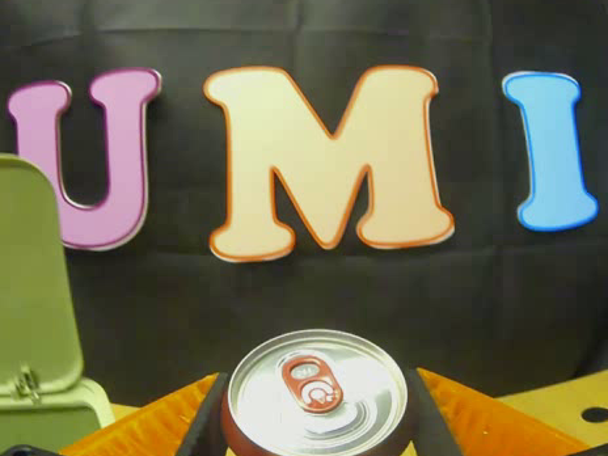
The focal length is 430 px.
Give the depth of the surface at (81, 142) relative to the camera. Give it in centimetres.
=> About 59 centimetres
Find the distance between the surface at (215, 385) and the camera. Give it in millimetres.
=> About 130 millimetres
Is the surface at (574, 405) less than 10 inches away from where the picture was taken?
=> No
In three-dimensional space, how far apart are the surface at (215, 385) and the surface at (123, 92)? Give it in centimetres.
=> About 58 centimetres
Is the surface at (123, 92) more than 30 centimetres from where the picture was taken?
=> Yes
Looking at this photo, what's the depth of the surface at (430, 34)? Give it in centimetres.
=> About 58 centimetres
